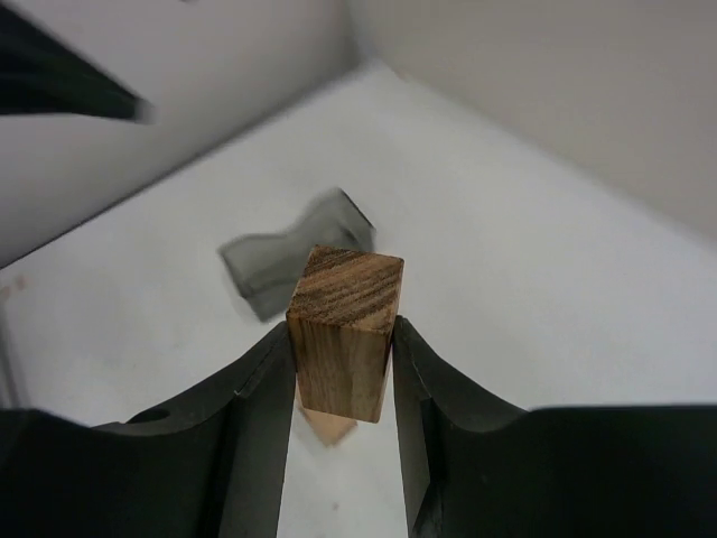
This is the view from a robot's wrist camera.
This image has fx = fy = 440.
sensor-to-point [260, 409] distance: 9.2 cm.
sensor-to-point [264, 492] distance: 9.5 cm.
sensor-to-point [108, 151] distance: 68.0 cm.
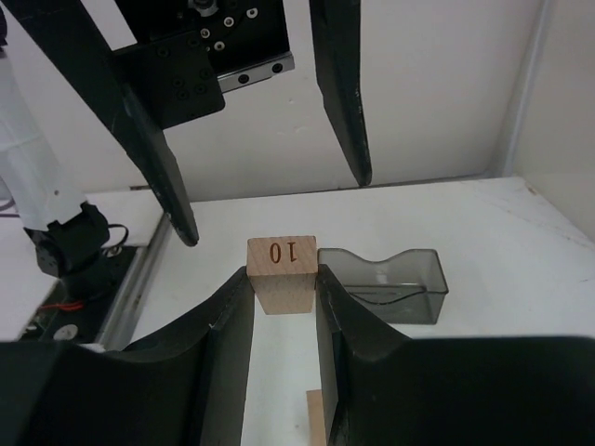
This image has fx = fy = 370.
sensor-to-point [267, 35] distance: 18.9 cm.
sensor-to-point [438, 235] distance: 61.1 cm.
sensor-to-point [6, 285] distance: 58.3 cm.
